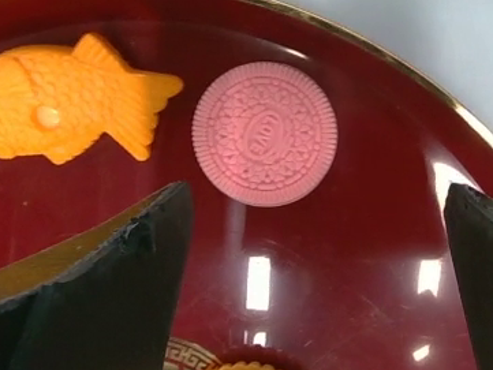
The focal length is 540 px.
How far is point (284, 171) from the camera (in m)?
0.167
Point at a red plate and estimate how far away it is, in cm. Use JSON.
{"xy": [335, 280], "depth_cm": 17.7}
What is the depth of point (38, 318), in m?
0.072
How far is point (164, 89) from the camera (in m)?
0.162
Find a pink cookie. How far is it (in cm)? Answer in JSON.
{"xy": [265, 123], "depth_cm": 16.4}
